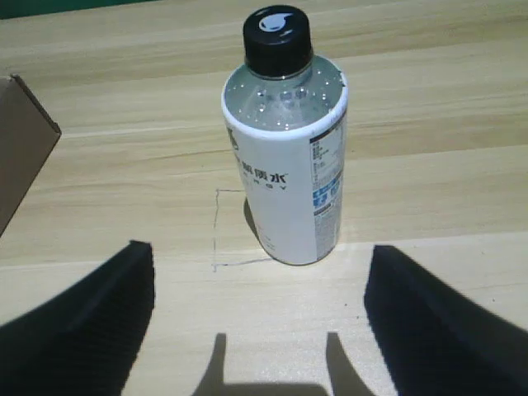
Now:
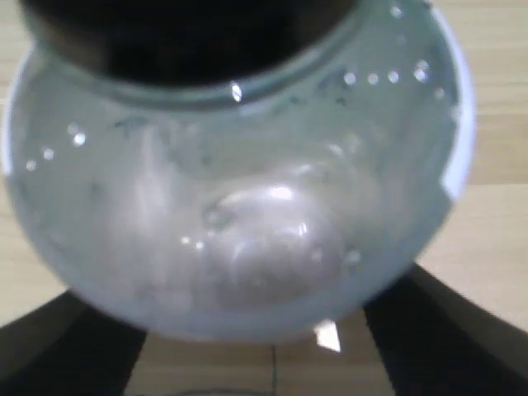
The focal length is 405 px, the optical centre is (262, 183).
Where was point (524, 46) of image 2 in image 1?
[437, 85]
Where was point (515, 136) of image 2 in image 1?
[432, 130]
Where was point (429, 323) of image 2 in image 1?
on the gripper
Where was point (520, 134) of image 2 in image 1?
[435, 129]
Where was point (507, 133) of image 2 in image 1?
[428, 129]
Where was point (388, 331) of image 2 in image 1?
on the gripper
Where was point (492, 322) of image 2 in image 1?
on the gripper
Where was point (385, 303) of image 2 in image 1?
on the gripper
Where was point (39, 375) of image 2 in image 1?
on the gripper
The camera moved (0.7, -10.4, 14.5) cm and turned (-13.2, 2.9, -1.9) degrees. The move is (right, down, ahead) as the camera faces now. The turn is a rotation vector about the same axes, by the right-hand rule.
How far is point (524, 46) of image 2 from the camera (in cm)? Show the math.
In image 1: (437, 85)
Lens distortion: small
Without the rotation = (437, 85) rotated by (13.2, -2.9, 1.9) degrees = (432, -12)
Disparity in x = 432 - 524 = -92 px
Pixels from centre = 432 - 262 = 170 px
Depth = (focal length × move right - pixels from centre × move ahead) / disparity = (405 × 0.7 - 170 × 14.5) / (-92) = (283.5 - 2465) / (-92) = -2181.5 / (-92) = 23.7 cm
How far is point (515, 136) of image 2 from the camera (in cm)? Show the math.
In image 1: (432, 130)
Lens distortion: small
Without the rotation = (432, 130) rotated by (13.2, -2.9, 1.9) degrees = (420, 38)
Disparity in y = 38 - 136 = -98 px
Pixels from centre = 38 - 183 = -145 px
Depth = (focal length × move down - pixels from centre × move ahead) / disparity = (405 × (-10.4) - (-145) × 14.5) / (-98) = (-4212 - (-2102.5)) / (-98) = -2109.5 / (-98) = 21.5 cm
